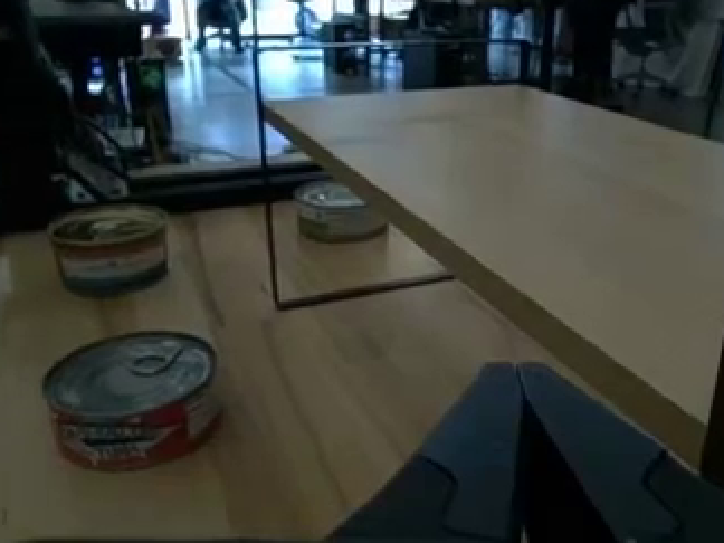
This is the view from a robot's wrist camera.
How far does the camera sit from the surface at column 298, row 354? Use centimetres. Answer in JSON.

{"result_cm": 46}

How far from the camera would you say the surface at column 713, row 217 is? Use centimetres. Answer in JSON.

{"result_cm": 26}

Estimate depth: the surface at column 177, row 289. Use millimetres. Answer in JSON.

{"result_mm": 566}

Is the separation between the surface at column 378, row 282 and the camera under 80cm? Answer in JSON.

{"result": true}

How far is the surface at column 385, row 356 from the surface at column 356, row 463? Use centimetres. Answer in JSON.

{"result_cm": 11}

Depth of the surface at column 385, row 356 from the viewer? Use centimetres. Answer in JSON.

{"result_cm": 46}

